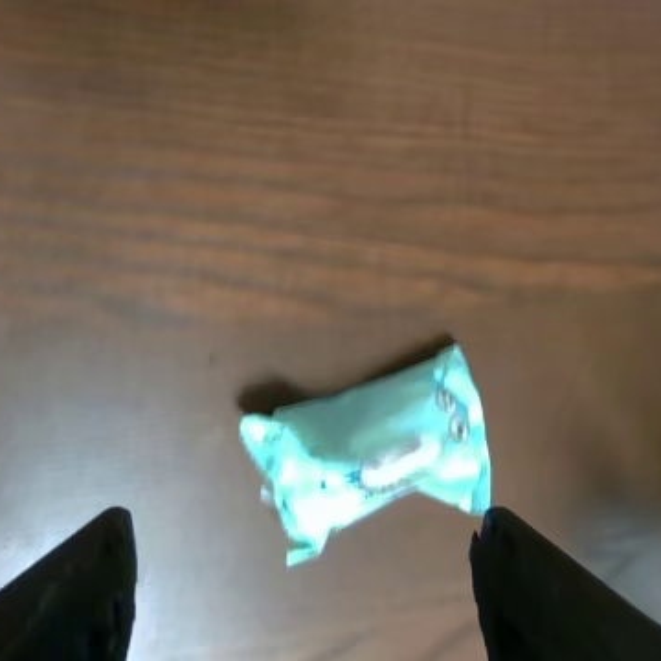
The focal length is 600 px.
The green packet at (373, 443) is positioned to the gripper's right.
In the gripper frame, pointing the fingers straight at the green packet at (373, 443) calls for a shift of 1in right and 4in down.
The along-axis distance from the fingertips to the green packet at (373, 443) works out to 6in.
